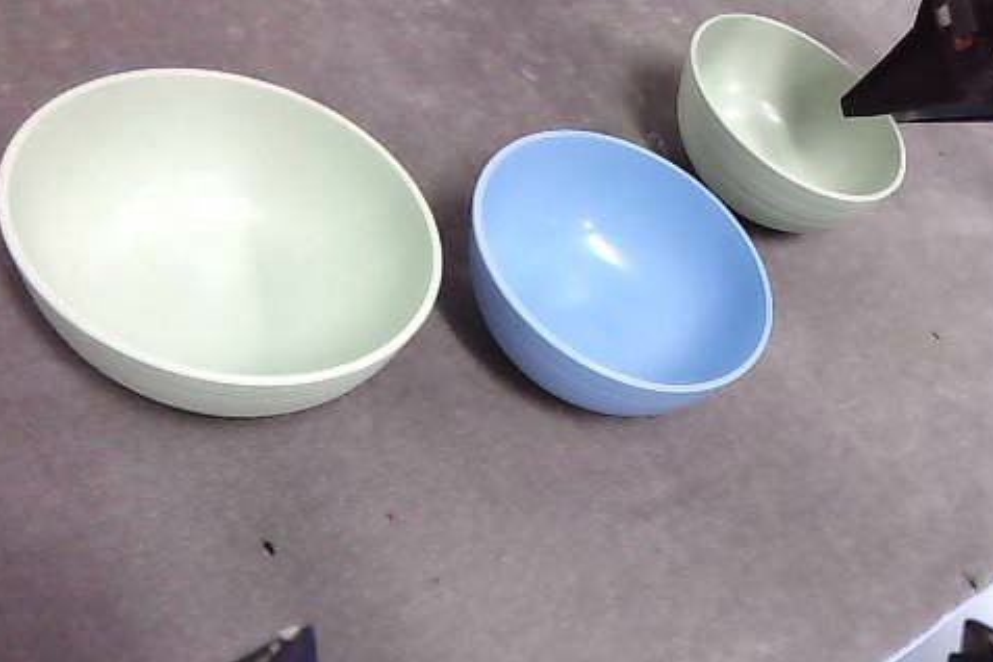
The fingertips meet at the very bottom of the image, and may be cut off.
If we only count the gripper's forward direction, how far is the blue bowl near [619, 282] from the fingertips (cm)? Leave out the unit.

34.3

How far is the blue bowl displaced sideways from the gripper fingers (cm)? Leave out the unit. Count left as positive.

+0.9

